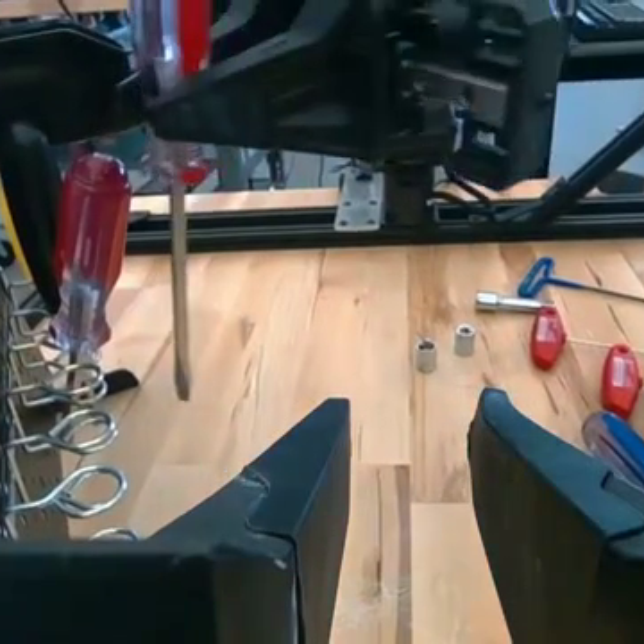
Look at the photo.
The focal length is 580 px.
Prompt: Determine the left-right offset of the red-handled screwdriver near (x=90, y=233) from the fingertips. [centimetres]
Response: 13.0 centimetres to the left

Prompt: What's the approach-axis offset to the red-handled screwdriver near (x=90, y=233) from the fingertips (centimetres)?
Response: 15.7 centimetres

